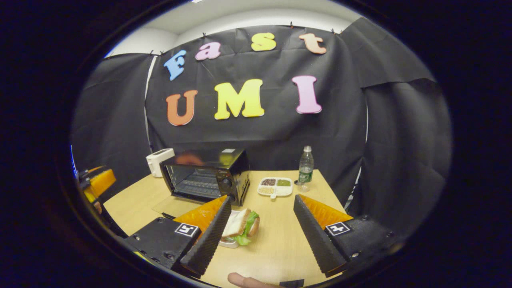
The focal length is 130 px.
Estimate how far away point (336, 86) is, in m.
0.700
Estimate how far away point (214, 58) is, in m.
0.758
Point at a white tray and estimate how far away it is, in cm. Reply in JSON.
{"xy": [280, 190], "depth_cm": 55.8}
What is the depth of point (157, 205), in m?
0.388
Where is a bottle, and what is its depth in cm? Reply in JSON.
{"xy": [306, 162], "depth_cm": 51.3}
